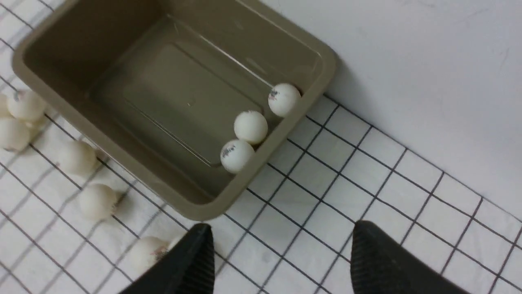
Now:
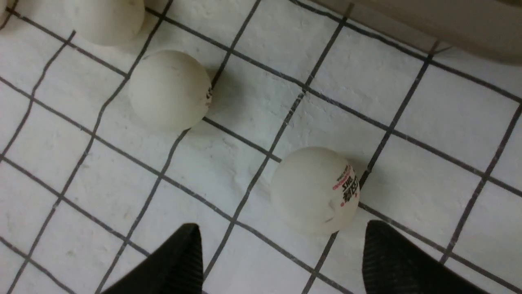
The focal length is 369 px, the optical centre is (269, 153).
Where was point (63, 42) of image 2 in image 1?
[53, 166]
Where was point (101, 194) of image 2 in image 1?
[54, 245]
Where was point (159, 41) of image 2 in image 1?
[100, 175]
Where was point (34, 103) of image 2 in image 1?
[32, 194]
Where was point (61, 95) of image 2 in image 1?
[46, 192]
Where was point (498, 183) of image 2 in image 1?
[229, 263]
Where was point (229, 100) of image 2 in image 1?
[126, 208]
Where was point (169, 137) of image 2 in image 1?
[94, 222]
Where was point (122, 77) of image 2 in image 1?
[78, 189]
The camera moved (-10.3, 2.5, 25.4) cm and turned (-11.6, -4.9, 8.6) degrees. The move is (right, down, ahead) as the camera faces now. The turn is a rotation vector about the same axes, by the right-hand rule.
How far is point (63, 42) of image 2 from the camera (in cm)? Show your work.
Match in image 1: (53, 166)
Lens distortion: small
Corrected for the turn = (53, 166) rotated by (11.6, 4.9, -8.6) degrees = (91, 121)
Parallax in y = 121 - 42 = 79 px
Pixels from centre = 121 - 153 = -32 px
Depth = (focal length * move down - pixels from centre * move ahead) / parallax = (369 * 2.5 - (-32) * 25.4) / 79 = (922.5 - (-812.8)) / 79 = 1735.3 / 79 = 22.0 cm
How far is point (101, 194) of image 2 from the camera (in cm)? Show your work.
Match in image 1: (54, 245)
Lens distortion: small
Corrected for the turn = (54, 245) rotated by (11.6, 4.9, -8.6) degrees = (110, 193)
Parallax in x = 110 - 101 = 9 px, too small to triangulate
Depth by eye ~ 20.7 cm
